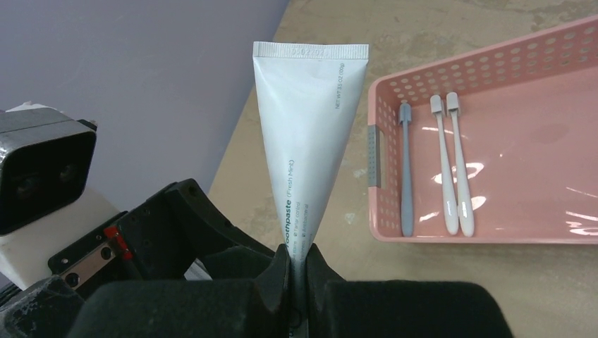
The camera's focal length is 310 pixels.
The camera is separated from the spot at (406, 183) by 40.7 cm.
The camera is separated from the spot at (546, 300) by 31.2 cm.
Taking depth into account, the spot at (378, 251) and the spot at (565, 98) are 28.7 cm apart.
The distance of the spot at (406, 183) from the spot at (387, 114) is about 9.7 cm.
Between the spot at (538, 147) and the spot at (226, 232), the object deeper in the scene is the spot at (538, 147).
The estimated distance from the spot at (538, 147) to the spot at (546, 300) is 16.6 cm.
